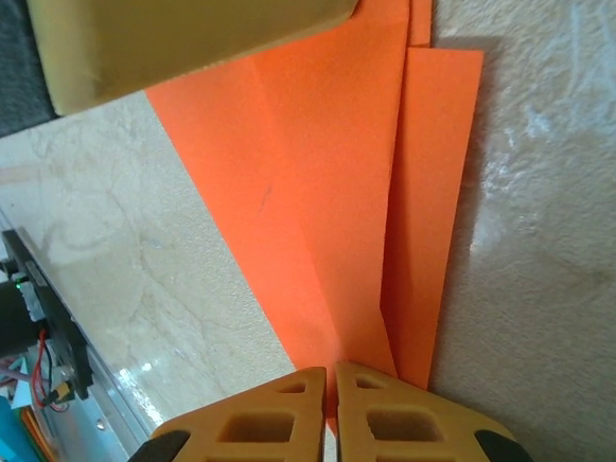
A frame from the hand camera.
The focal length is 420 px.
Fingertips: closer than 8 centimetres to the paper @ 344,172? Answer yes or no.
Yes
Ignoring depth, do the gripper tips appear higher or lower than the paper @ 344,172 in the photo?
Lower
